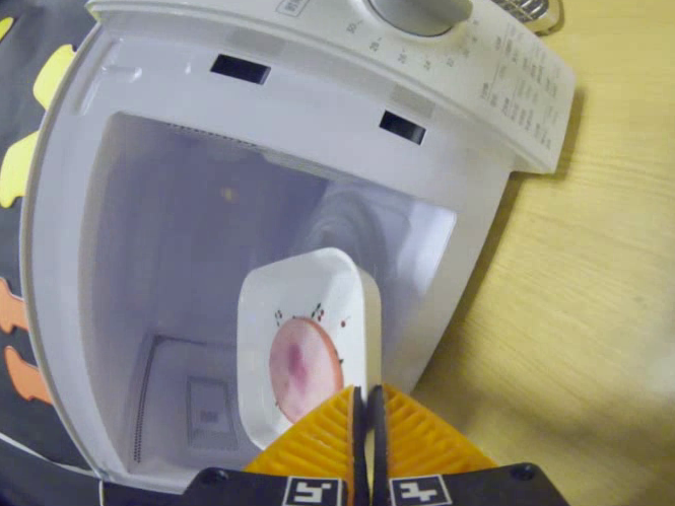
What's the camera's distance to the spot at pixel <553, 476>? 10.2 cm.
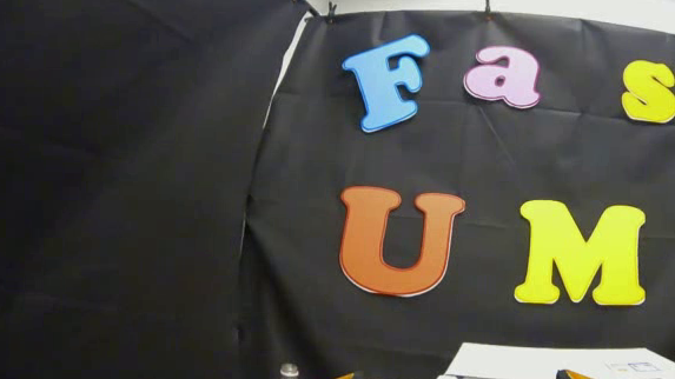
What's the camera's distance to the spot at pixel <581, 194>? 76.1 cm.
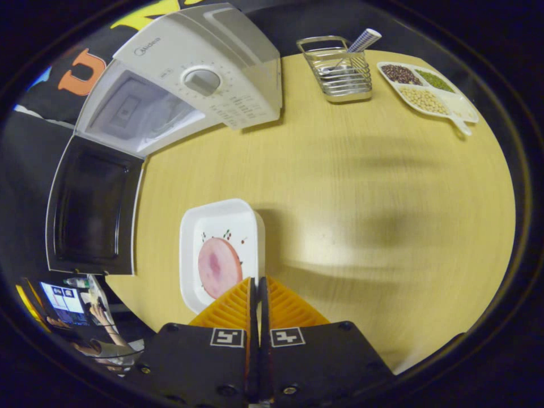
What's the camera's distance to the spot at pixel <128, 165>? 36.8 cm.
